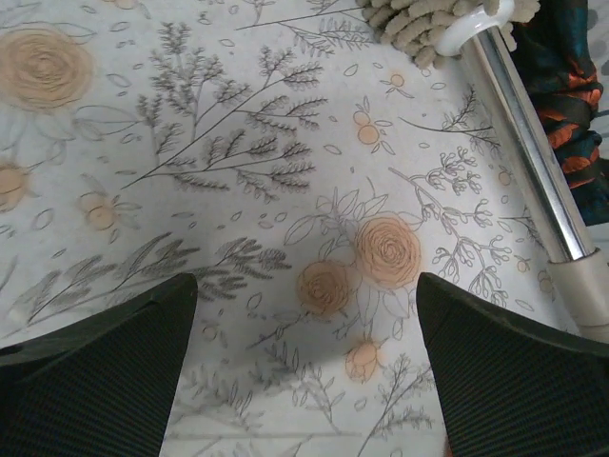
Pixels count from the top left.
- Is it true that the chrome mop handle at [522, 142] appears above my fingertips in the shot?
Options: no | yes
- yes
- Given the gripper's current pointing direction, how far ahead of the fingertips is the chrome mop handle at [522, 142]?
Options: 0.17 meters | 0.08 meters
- 0.08 meters
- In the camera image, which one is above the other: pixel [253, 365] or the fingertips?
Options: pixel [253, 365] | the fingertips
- the fingertips
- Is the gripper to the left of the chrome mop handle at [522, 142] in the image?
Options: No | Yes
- Yes
